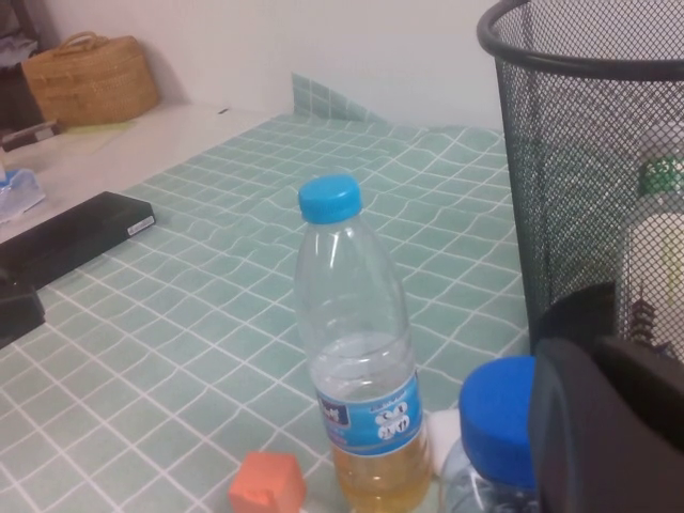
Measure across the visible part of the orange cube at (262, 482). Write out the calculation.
True span ≈ 5.0 cm
Edges: (232, 482), (304, 482)
Apparent span = 304 − 232 = 72 px
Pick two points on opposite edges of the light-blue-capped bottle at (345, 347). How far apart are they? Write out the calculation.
True span ≈ 5.9 cm
Edges: (310, 354), (410, 336)
Apparent span = √((410 − 310)² + (354 − 336)²) = 102 px
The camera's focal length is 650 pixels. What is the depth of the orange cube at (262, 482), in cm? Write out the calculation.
Distance from the camera = focal length × true span / apparent span = 650 × 5.0 / 72 = 45.1 cm
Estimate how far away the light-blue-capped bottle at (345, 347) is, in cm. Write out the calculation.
Distance from the camera = focal length × true span / apparent span = 650 × 5.9 / 102 = 37.6 cm
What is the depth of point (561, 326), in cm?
46.5
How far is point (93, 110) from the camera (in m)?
1.370
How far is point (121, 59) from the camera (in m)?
1.345
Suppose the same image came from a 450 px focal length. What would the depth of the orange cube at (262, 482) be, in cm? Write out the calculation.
Distance from the camera = focal length × true span / apparent span = 450 × 5.0 / 72 = 31.2 cm
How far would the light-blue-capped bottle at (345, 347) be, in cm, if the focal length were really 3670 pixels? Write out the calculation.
Distance from the camera = focal length × true span / apparent span = 3670 × 5.9 / 102 = 212.3 cm
